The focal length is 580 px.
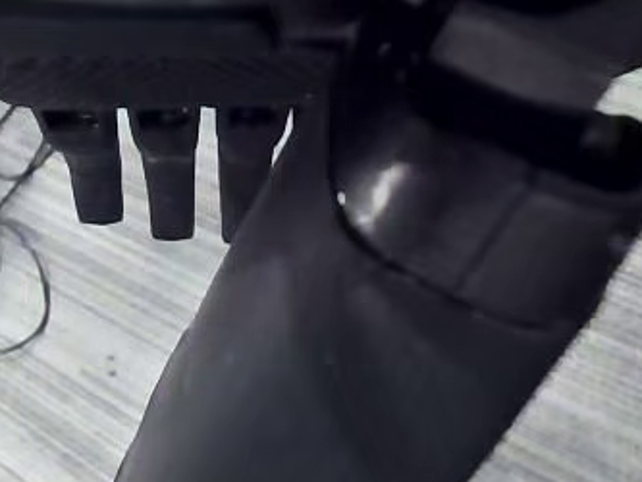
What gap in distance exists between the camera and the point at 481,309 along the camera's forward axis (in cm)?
5.9

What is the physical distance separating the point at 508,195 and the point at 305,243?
0.02m

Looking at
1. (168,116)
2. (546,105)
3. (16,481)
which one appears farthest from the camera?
(16,481)

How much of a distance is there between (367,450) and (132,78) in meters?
0.05

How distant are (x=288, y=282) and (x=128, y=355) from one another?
1.921ft

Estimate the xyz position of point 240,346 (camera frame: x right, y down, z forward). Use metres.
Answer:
(-0.010, 0.013, 0.070)

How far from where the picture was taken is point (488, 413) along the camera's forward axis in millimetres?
66

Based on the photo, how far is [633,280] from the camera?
566mm

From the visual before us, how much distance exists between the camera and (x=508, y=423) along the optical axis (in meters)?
0.07

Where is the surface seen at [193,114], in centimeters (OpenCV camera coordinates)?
(-2.6, -2.6, 11.6)

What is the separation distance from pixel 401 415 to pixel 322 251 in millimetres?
20

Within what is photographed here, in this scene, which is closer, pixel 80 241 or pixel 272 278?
pixel 272 278

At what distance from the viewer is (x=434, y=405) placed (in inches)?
2.57

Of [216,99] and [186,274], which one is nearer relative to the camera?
[216,99]

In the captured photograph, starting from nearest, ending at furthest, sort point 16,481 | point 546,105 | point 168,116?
point 546,105
point 168,116
point 16,481

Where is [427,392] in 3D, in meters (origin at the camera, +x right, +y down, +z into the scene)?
(0.011, 0.016, 0.065)

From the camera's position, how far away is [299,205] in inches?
2.57

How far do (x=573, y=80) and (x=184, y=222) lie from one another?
153mm

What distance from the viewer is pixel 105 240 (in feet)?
2.15

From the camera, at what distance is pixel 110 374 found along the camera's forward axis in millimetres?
608

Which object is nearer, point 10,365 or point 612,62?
point 612,62

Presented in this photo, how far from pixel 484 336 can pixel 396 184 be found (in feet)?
0.06

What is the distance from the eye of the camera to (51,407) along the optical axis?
1.983ft
